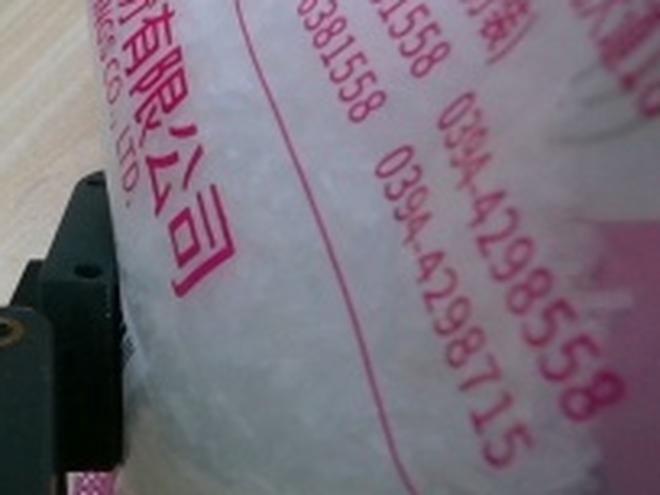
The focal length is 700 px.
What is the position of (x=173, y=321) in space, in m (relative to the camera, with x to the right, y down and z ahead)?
(-0.014, 0.007, 0.061)

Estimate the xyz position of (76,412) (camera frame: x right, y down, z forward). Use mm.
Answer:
(-25, 17, 67)

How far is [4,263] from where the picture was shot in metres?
0.134

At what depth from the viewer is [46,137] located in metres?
0.147

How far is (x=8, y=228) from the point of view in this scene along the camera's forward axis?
13.7cm

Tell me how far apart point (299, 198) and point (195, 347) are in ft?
0.052

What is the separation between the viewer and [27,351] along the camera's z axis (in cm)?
5.6

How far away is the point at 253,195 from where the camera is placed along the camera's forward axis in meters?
0.056

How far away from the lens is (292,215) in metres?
0.054

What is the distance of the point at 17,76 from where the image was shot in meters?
0.153

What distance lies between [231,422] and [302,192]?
0.019m

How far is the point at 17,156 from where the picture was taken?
0.144m

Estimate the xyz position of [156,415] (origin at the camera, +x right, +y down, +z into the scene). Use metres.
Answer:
(-0.016, 0.015, 0.063)

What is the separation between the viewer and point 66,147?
5.73 inches
